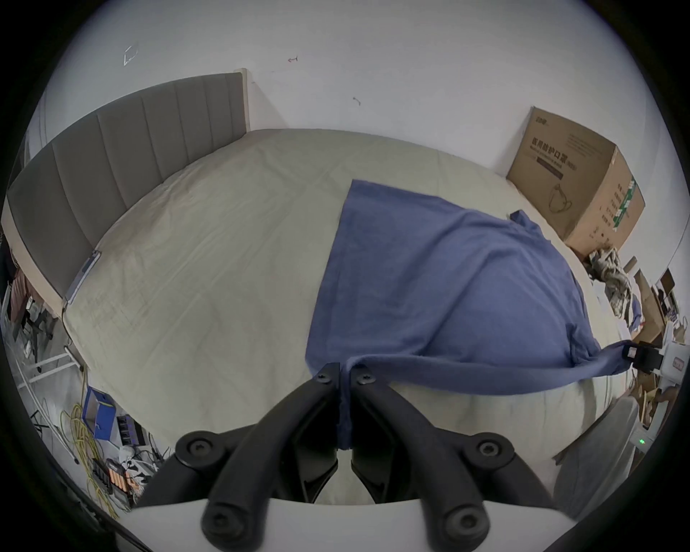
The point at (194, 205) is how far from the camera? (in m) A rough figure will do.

~0.35 meters

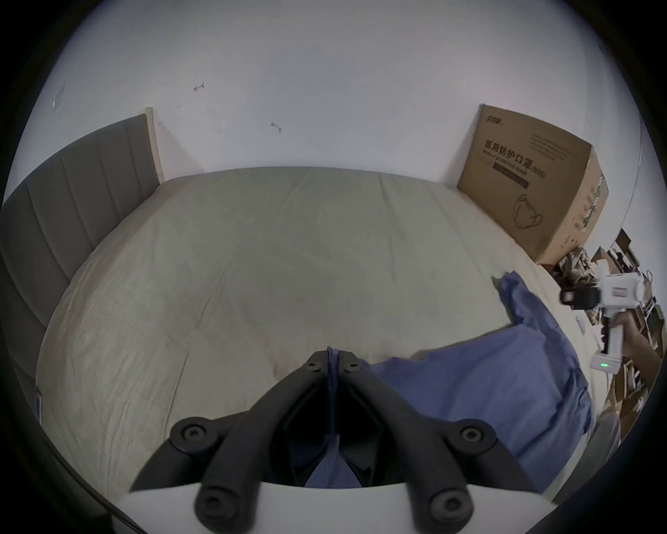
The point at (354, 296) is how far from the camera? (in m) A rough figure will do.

~0.29 meters

